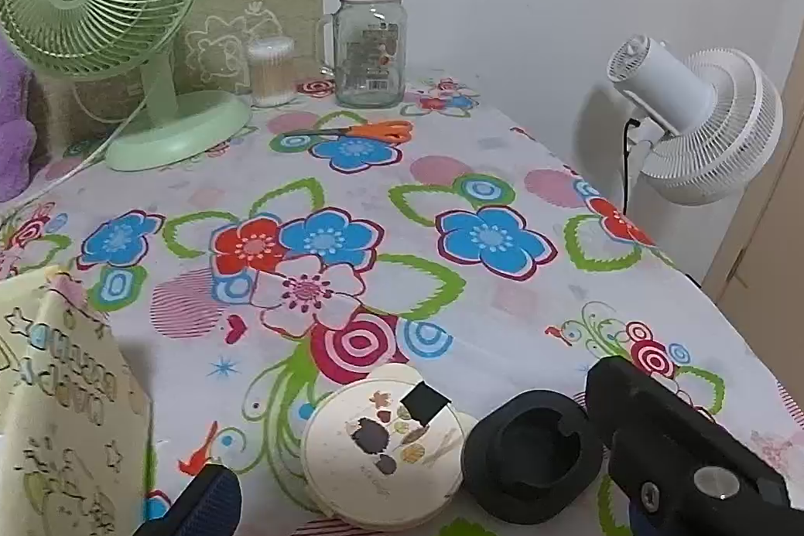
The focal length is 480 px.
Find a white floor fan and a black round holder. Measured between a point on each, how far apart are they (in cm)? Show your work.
White floor fan: at (699, 118), depth ≈ 57.7 cm
Black round holder: at (533, 459), depth ≈ 19.4 cm
Gap in the image plane ≈ 51.7 cm
Depth gap = 57.7 - 19.4 = 38.3 cm
Distance = √(gap in the image plane² + depth gap²) = √(51.7² + 38.3²) = 64.3 cm
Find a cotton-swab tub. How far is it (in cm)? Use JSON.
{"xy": [271, 72], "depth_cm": 45.9}
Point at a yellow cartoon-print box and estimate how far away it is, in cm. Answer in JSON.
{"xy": [65, 412], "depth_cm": 12.6}
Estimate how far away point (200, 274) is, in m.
0.28
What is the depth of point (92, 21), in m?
0.24
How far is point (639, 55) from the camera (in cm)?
53.8
